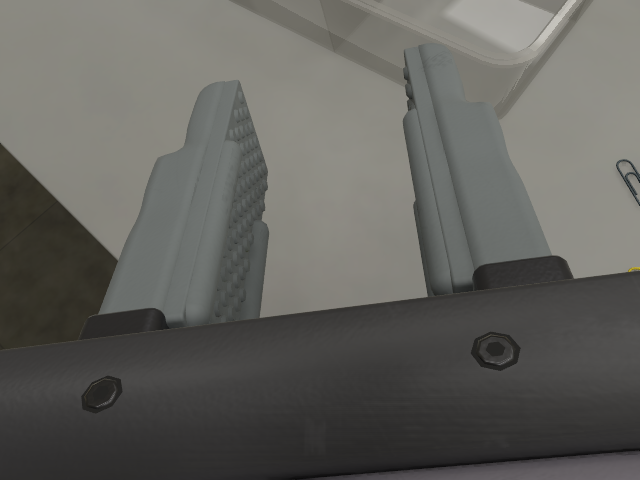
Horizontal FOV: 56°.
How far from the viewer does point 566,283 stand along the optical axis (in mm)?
66

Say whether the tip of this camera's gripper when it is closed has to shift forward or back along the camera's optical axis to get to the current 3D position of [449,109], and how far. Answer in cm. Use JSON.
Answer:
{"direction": "back", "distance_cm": 3.7}

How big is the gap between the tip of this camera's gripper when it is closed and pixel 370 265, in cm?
12.3

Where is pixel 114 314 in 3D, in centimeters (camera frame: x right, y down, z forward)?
(-3.0, 1.1, 8.9)

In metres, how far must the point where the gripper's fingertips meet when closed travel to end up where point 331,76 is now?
0.17

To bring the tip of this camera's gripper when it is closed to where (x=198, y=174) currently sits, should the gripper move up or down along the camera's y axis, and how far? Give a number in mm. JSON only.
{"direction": "down", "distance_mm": 19}

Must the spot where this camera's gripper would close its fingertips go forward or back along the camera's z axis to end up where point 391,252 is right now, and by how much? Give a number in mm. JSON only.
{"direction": "forward", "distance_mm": 115}

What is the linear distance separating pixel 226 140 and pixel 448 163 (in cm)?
4.7

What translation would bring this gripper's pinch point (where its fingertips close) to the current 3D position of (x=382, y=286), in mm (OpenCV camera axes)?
(24, 52, 109)

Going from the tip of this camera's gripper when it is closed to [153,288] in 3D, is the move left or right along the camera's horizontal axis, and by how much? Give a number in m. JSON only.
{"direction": "left", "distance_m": 0.028}

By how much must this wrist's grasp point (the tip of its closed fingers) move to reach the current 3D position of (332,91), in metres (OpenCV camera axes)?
(0.004, -0.045, 0.159)

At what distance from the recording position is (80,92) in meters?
0.33

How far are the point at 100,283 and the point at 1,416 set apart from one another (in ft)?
3.73

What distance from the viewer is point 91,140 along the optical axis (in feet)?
1.04

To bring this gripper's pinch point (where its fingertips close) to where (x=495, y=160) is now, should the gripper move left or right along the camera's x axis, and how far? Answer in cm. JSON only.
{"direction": "right", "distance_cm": 2.7}

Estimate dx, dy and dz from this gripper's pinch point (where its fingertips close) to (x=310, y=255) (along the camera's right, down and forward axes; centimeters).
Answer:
(-0.7, 3.8, 12.0)

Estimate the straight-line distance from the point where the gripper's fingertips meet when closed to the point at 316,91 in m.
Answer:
0.17

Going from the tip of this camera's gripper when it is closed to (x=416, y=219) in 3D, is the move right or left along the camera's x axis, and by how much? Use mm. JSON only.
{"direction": "right", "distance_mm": 18}

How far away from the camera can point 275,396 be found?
2.46 inches
